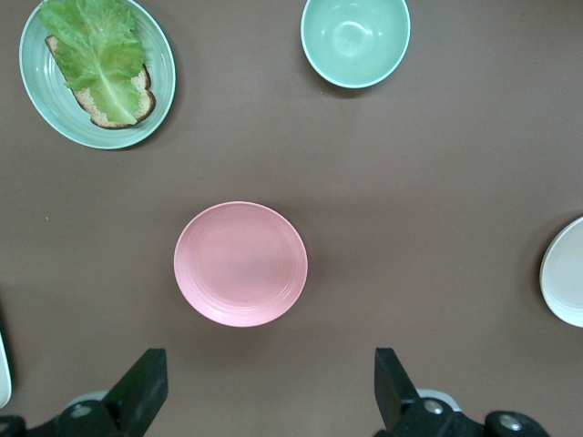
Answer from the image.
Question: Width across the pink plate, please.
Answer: Approx. 19.8 centimetres.

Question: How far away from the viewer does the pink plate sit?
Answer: Approx. 54.7 centimetres.

